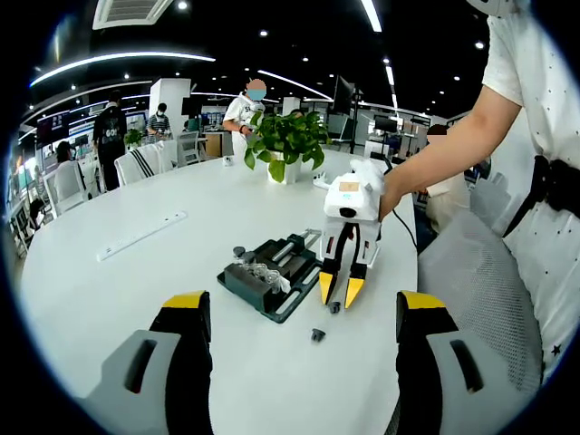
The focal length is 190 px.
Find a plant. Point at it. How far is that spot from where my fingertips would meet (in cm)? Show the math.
Where the fingertips would meet: at (302, 300), depth ≈ 11.6 cm
Plant: at (288, 135), depth ≈ 65.2 cm
Ahead = object depth - fingertip depth = 65.2 - 11.6 = 53.6 cm
Right of the fingertips ≈ -3.6 cm
Down from the fingertips ≈ -33.5 cm
Straight-line distance = sqrt(ahead^2 + right^2 + down^2) = sqrt(53.6^2 + (-3.6)^2 + (-33.5)^2) = 63.3 cm
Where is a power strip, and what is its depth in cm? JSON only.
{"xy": [159, 227], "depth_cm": 40.4}
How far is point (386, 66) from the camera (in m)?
3.02
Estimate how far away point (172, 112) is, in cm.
383.8
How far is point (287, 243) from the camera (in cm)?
34.9
